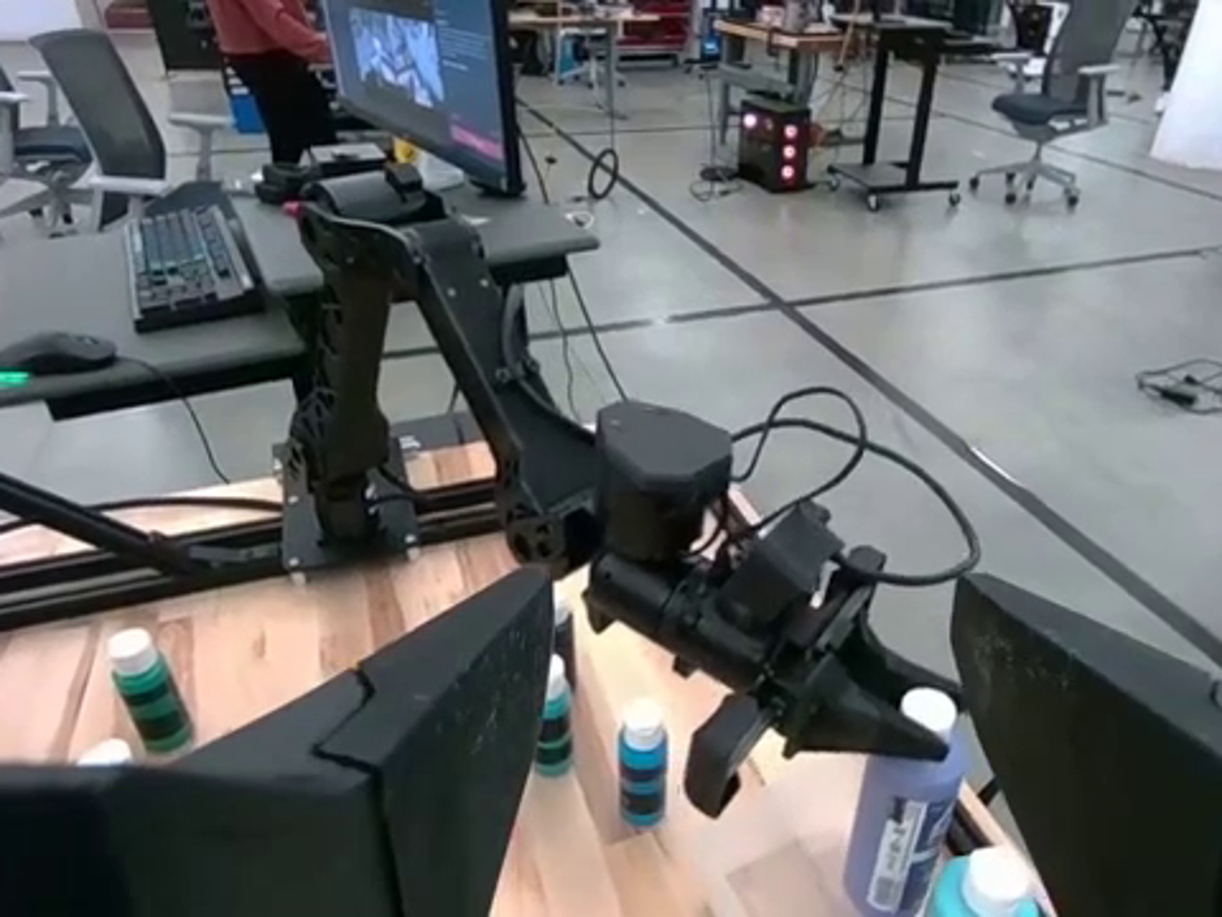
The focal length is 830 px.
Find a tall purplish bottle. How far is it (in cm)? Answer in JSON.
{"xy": [910, 788], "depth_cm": 43.9}
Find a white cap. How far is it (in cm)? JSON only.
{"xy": [999, 874], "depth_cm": 38.8}
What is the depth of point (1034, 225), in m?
4.741
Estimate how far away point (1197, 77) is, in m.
5.393
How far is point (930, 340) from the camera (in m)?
3.400
